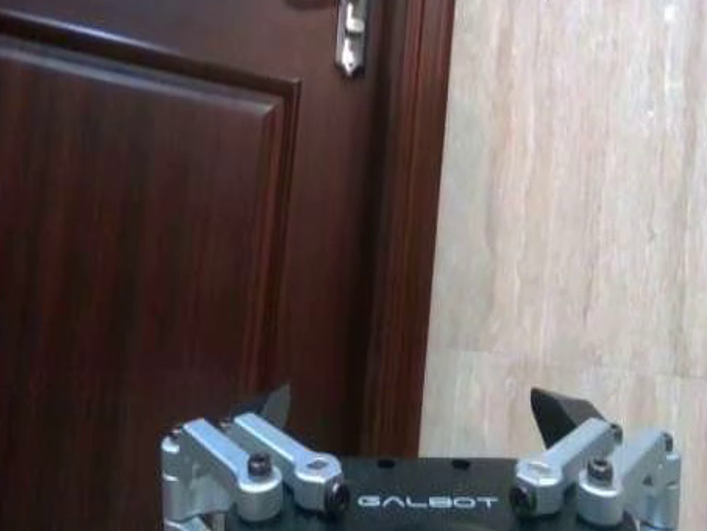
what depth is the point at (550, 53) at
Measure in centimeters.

Approximately 70.8 centimeters

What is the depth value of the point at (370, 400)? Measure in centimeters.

Approximately 66.1 centimeters

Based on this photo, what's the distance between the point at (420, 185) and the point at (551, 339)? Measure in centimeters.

Approximately 25.3 centimeters

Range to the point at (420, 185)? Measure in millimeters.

Approximately 654 millimeters

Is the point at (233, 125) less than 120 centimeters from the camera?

Yep

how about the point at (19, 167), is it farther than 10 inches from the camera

Yep

